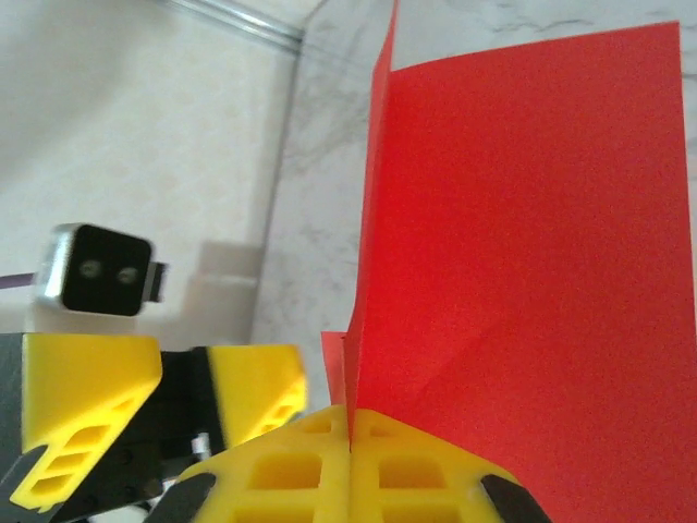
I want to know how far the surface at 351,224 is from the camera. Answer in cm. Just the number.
42.8
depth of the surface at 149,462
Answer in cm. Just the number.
18.9
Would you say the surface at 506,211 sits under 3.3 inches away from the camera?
no
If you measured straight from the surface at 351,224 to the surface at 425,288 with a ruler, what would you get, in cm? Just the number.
27.6
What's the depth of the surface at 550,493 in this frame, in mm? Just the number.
137
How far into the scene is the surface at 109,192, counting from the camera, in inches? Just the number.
25.1
